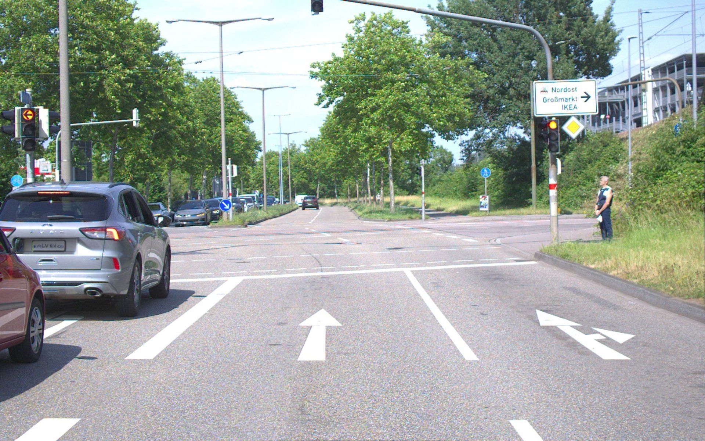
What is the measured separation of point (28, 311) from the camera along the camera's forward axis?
1045 centimetres

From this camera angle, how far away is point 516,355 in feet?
39.1

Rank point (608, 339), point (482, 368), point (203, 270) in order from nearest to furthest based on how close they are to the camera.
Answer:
1. point (482, 368)
2. point (608, 339)
3. point (203, 270)

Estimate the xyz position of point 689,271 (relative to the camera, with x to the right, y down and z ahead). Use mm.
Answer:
(5152, 833, 19079)

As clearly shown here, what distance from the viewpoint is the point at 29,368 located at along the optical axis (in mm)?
10842

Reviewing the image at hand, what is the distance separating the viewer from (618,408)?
898 cm

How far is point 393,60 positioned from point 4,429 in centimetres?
6805

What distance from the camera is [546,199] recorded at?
7822 cm

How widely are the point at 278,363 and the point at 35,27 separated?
2224 inches

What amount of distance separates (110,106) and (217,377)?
200 ft

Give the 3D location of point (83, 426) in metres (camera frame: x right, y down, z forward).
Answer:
(-1.74, 1.36, 8.22)

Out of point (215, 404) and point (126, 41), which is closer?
point (215, 404)

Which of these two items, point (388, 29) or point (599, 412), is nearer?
point (599, 412)

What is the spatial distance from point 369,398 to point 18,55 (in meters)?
57.8

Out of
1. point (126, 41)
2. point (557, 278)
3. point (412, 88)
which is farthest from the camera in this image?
point (412, 88)

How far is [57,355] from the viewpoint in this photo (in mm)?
11747

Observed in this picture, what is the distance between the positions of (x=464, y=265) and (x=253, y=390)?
51.5 feet

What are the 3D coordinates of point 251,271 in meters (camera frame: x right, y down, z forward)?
(-1.86, 1.04, 23.79)

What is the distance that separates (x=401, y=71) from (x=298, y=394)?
66817mm

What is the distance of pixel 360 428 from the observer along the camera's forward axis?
823cm

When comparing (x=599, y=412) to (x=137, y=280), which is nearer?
(x=599, y=412)

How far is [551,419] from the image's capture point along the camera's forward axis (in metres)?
8.56

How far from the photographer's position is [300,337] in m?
13.3
